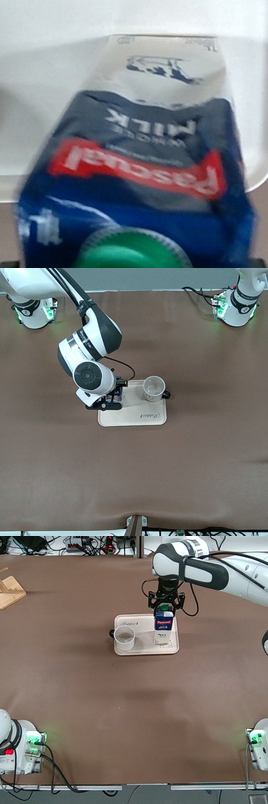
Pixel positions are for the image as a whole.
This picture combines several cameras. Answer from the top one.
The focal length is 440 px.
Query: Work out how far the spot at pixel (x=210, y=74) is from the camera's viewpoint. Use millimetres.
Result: 235 mm
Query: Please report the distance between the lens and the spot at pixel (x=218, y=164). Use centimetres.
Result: 14.7 cm
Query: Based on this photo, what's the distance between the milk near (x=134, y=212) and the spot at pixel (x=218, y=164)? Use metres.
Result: 0.039 m
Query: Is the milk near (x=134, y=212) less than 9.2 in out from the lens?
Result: yep
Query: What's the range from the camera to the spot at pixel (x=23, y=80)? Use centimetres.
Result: 31.5 cm
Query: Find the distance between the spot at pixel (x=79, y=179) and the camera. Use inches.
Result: 5.2 in
